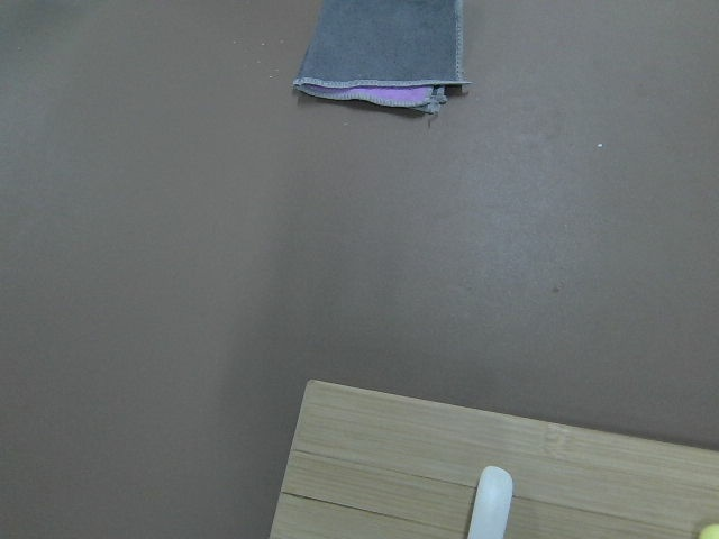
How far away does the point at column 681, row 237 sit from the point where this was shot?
345 mm
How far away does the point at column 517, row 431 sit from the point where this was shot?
286 mm
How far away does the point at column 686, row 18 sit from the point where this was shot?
426 mm
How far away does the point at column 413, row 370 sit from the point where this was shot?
324 mm
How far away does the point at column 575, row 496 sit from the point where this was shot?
270 mm
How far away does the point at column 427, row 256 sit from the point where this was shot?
356 mm
